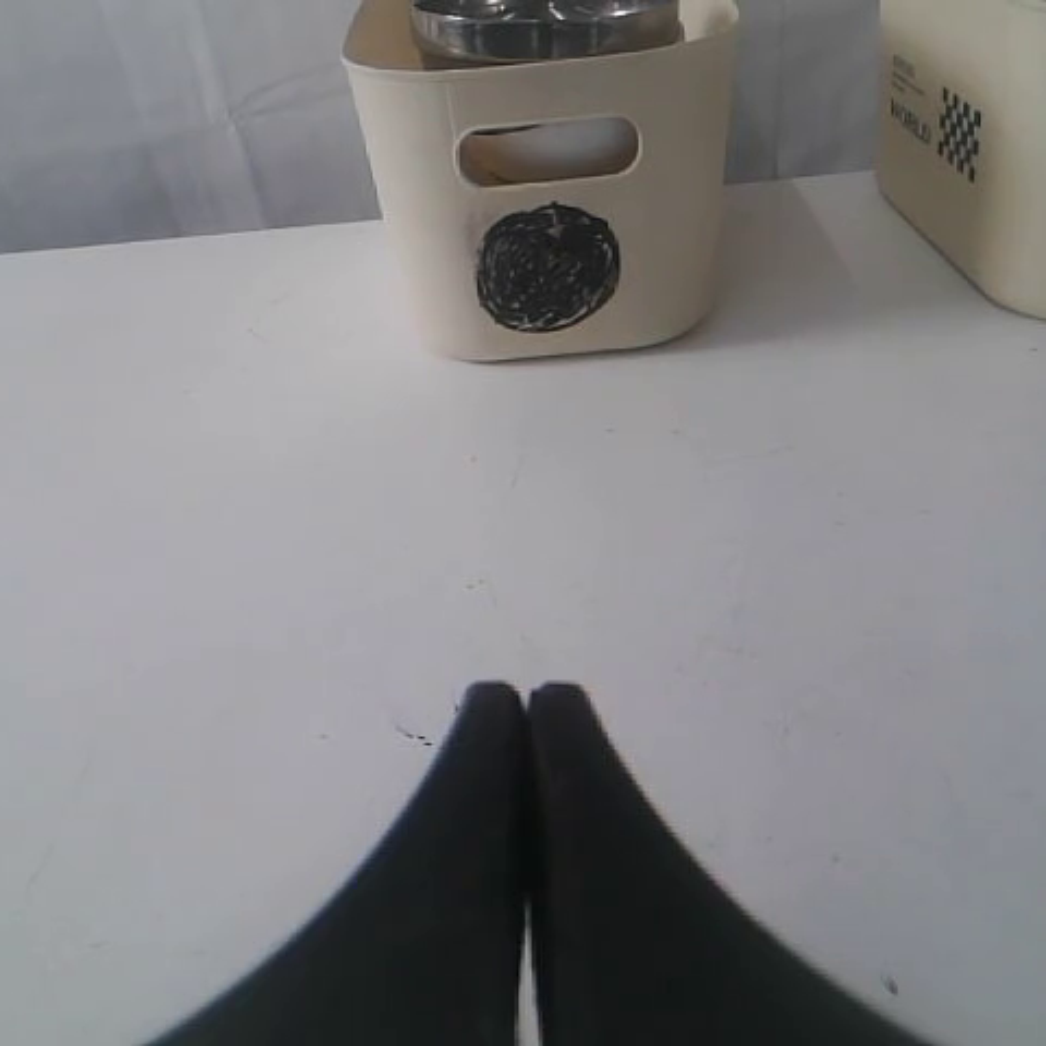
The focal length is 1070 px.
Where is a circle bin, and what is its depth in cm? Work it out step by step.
Pixel: (561, 256)
Edges: (375, 180), (722, 180)
Size in pixels = 722 - 375 = 347 px
Physical size: about 15.5 cm
Depth = focal length * physical size / size in pixels = 1070 * 15.5 / 347 = 47.8 cm
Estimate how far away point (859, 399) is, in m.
0.47
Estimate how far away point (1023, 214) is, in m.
0.48
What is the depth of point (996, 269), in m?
0.52
